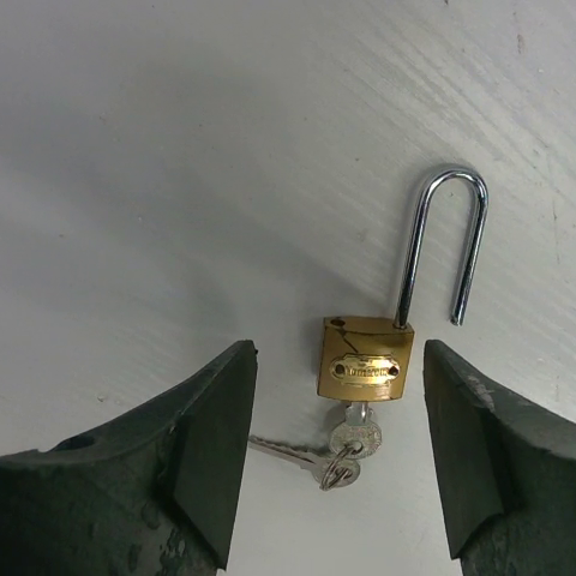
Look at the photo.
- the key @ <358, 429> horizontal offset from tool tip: right by 0.7 centimeters
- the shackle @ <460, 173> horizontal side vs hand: right
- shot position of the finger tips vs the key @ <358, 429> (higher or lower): higher
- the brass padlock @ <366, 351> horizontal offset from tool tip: right by 0.9 centimeters
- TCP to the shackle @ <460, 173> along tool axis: 3.7 centimeters
